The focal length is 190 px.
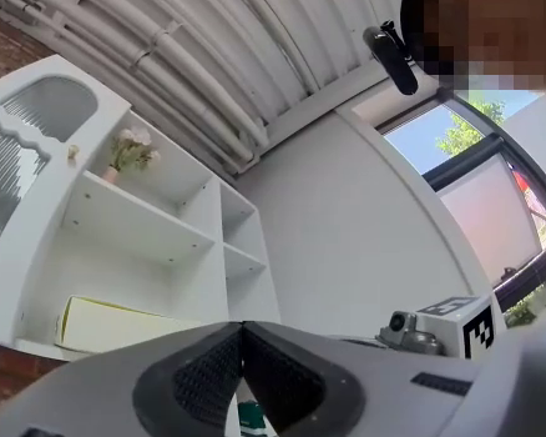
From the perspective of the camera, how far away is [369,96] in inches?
52.05

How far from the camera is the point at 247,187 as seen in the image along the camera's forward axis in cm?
158.3

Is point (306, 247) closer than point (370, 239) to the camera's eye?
No

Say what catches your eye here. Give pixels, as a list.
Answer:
- packet (249, 417)

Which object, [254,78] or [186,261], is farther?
[254,78]

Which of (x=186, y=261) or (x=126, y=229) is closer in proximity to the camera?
(x=126, y=229)

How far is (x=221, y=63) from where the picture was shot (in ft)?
3.760

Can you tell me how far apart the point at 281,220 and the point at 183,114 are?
0.965 meters

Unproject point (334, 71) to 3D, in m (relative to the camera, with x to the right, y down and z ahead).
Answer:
(0.572, -1.262, 1.404)

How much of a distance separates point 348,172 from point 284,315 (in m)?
0.927

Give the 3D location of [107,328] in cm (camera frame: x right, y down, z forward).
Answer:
(-19.0, 13.2, 15.1)

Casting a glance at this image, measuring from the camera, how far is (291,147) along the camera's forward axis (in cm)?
153.1

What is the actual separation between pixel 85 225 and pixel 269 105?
1628 millimetres

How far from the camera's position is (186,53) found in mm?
781

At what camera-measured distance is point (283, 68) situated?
131.5 cm

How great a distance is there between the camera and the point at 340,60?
1330 mm

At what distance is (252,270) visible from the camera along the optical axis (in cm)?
76.7

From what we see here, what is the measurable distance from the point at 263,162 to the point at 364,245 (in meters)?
1.074
